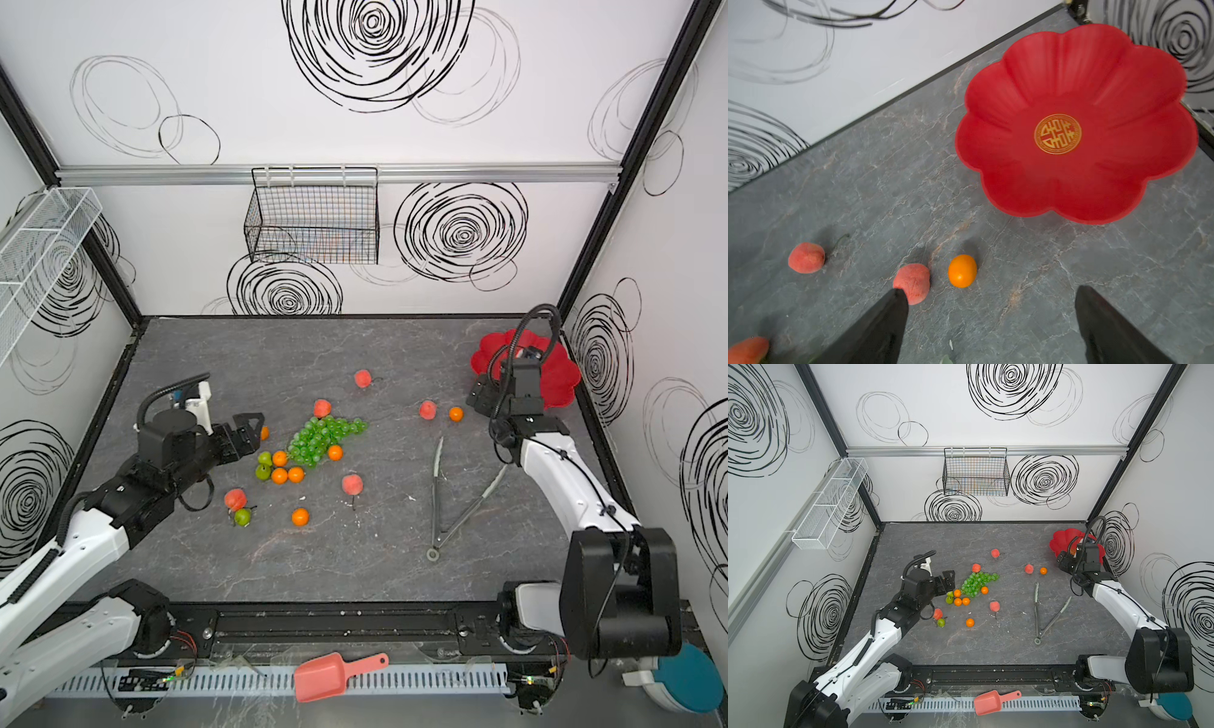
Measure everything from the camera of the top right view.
Tell me if the fruit bowl at 1020,88 would slide into a 0.4 m opening without touching the sides. Return a boolean. True
how wide is the small orange at 962,270, more than 0.06 m? Return a boolean. False
The small orange at 962,270 and the fruit bowl at 1020,88: which one is nearer to the camera? The small orange.
